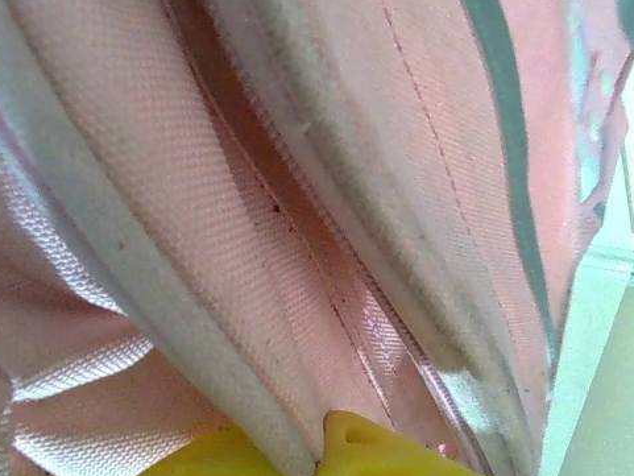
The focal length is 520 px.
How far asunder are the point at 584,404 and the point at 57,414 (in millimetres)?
750

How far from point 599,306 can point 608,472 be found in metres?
0.204

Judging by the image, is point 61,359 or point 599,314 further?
point 599,314

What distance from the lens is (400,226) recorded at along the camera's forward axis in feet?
0.278

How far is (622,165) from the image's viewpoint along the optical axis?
2.002 ft

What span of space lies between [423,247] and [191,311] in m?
0.043

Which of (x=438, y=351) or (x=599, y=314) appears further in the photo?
(x=599, y=314)

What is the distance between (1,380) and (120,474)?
0.080 ft

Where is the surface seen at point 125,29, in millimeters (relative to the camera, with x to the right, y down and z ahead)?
(-23, -25, 61)

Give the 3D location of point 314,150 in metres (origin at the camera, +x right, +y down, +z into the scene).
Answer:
(0.000, -0.013, 0.077)

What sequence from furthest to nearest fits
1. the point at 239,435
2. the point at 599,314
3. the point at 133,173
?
the point at 599,314 → the point at 239,435 → the point at 133,173

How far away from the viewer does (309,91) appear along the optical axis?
0.073 m

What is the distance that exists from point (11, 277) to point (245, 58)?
46 mm

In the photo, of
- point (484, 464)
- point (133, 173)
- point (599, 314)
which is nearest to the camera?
point (133, 173)

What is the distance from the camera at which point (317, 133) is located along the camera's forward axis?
0.076 meters

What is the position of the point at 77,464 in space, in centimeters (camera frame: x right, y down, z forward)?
(-3.8, 3.6, 8.1)

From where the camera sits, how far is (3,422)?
0.241 feet

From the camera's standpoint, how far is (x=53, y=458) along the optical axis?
3.14 inches

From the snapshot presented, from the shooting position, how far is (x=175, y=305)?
0.063 meters

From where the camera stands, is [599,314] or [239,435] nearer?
[239,435]

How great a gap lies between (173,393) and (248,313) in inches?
0.99

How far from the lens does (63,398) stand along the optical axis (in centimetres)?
7.9

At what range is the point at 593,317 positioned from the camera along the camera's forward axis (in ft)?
2.008
